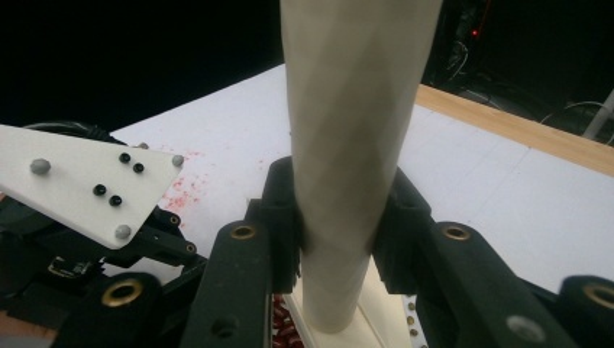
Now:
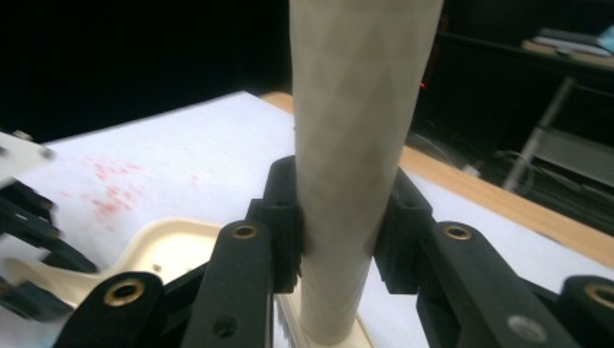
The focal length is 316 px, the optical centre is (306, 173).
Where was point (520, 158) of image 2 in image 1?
[603, 109]
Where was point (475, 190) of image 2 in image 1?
[593, 156]
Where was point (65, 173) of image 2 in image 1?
hidden
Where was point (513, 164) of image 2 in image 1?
[594, 116]
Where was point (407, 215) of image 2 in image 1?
on the gripper
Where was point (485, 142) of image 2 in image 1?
[555, 94]
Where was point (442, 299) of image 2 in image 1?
on the gripper
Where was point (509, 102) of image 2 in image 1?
[589, 42]
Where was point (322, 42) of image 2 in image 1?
on the gripper
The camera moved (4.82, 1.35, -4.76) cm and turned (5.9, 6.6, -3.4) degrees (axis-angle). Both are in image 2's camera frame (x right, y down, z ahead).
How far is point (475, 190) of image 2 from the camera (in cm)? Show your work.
In image 1: (593, 156)
Lens distortion: small
Corrected for the turn = (593, 156) rotated by (-5.9, -6.6, 3.4) degrees = (533, 203)
Shift in x = 533 - 475 = 58 px
Pixels from centre = 533 - 306 = 227 px
Depth = (focal length · move right - pixels from centre · move ahead) / shift = (316 · 4.82 - 227 · (-4.76)) / 58 = (1523.12 - (-1080.52)) / 58 = 2603.64 / 58 = 44.9 cm
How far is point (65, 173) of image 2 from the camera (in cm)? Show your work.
In image 1: hidden, so can't triangulate
Depth by eye ≈ 37.9 cm
